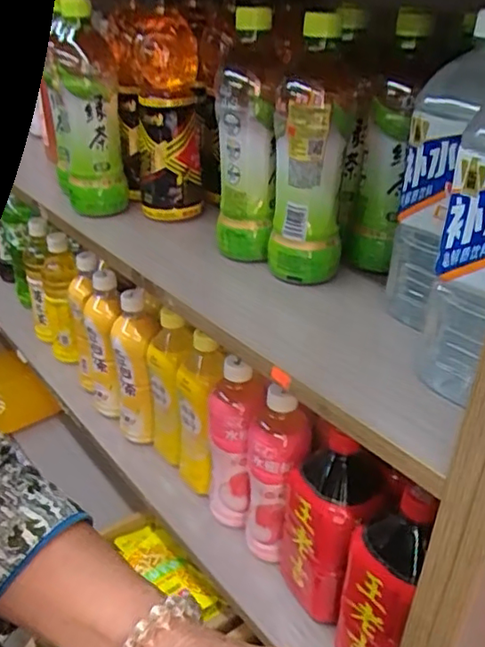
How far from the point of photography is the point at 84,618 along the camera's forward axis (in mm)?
338

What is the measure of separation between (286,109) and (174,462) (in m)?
0.46

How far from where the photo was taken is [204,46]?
63.4 cm

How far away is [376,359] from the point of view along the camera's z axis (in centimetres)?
44.2

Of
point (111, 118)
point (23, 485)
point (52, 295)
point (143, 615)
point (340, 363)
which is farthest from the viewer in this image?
point (52, 295)

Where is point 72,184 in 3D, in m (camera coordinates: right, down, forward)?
(-0.183, -0.150, 0.661)

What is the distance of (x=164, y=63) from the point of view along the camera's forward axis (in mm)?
593

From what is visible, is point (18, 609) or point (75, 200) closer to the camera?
point (18, 609)

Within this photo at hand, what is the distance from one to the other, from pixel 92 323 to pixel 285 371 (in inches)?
16.48

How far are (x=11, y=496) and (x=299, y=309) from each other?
26.0 centimetres

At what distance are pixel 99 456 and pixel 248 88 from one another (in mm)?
509

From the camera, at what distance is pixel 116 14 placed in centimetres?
63.0

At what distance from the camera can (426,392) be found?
408 millimetres

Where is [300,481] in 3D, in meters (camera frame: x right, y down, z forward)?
(0.053, 0.144, 0.550)

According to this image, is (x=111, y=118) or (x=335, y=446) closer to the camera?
(x=335, y=446)

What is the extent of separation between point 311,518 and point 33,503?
0.871 ft

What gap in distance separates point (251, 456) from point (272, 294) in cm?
16.6

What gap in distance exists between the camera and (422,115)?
0.40 metres

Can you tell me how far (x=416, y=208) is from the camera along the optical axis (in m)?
0.42

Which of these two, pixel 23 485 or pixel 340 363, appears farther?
pixel 340 363

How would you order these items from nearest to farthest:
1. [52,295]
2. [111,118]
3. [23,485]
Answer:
[23,485] < [111,118] < [52,295]

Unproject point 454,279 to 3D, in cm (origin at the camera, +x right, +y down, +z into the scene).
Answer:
(12.5, -2.6, 36.1)

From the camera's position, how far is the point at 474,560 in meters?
0.34
